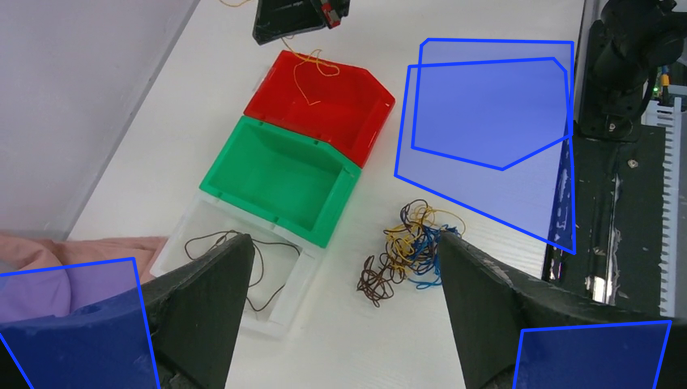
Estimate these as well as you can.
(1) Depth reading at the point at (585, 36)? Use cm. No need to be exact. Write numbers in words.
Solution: Fifty-two centimetres.
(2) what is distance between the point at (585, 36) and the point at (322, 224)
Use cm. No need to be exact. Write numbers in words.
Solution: Forty-eight centimetres.
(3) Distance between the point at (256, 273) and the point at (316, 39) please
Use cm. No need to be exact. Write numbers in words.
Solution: Forty-one centimetres.
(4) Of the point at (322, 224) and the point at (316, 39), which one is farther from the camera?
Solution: The point at (316, 39).
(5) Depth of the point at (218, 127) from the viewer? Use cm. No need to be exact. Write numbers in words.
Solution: Fifty-nine centimetres.
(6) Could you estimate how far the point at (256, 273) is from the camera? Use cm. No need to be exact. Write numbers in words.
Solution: Forty-nine centimetres.
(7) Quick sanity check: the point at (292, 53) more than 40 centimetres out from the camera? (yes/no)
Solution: Yes.
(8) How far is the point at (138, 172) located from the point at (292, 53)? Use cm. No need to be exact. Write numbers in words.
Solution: Thirty-three centimetres.
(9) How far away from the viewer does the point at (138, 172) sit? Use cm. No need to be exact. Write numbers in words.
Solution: Fifty-nine centimetres.
